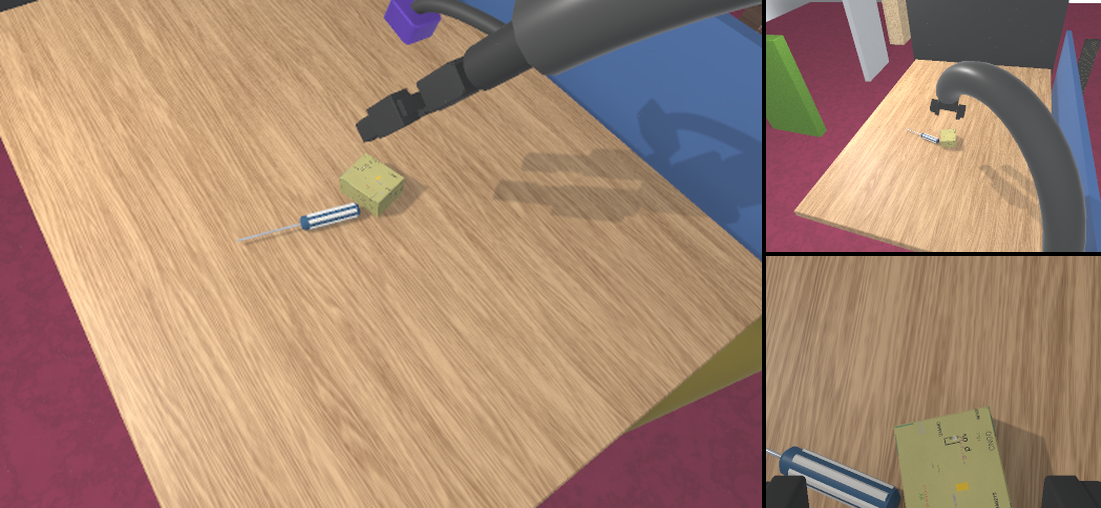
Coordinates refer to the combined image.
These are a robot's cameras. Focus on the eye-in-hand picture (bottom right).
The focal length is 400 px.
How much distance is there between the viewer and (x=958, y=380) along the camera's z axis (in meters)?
0.261

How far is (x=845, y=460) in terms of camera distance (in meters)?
0.258

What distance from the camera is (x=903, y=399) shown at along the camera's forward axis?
0.263m

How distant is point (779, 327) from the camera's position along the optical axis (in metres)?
0.294

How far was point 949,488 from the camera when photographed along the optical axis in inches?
8.32

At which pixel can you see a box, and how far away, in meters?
(954, 479), 0.212 meters

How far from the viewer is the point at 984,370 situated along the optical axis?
260 mm

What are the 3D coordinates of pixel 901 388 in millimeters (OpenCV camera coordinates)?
(-21, 5, 266)

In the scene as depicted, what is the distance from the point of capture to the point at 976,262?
0.283 m

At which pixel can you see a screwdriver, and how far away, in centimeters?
[830, 477], 23.6 centimeters

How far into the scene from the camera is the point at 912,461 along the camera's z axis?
0.218 metres
